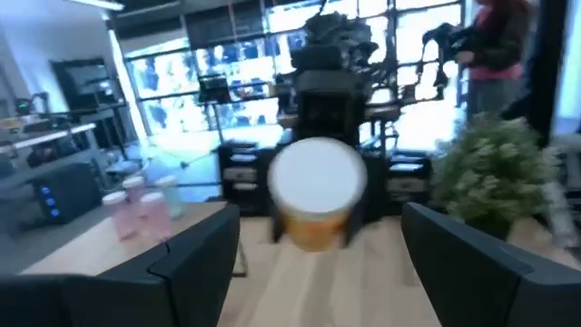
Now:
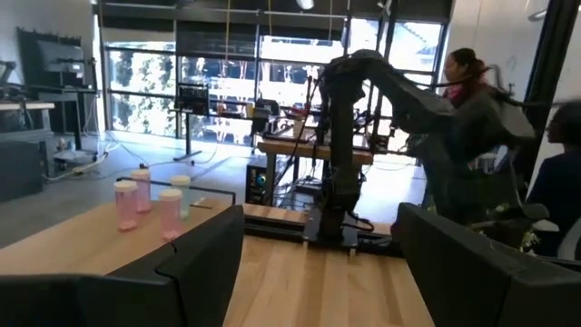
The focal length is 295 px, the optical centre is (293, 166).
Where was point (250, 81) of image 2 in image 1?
[268, 58]
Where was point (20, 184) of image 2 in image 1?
[86, 200]
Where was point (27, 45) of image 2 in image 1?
[61, 75]
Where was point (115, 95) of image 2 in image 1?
[149, 102]
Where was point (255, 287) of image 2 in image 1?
[270, 267]
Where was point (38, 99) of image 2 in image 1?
[81, 122]
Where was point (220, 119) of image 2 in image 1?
[247, 103]
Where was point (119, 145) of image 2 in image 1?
[160, 149]
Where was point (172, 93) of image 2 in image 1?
[198, 87]
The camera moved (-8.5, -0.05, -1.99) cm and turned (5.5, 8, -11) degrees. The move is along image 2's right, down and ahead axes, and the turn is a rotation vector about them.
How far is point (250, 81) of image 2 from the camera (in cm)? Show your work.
Match in image 1: (268, 58)
Lens distortion: small
With the camera's turn undone = (268, 58) rotated by (-5.5, -8, 11) degrees = (246, 81)
Disparity in x = 246 - 250 = -4 px, too small to triangulate
Depth by eye ≈ 439.0 cm
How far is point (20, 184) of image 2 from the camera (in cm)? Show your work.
Match in image 1: (86, 200)
Lens distortion: small
With the camera's turn undone = (86, 200) rotated by (-5.5, -8, 11) degrees = (9, 185)
Disparity in x = 9 - 20 = -11 px
Pixels from centre = 9 - 293 = -284 px
Depth = (focal length × move right - pixels from centre × move ahead) / disparity = (295 × (-8.5) - (-284) × (-1.99)) / (-11) = (-2507.5 - 565.16) / (-11) = -3072.66 / (-11) = 279.3 cm
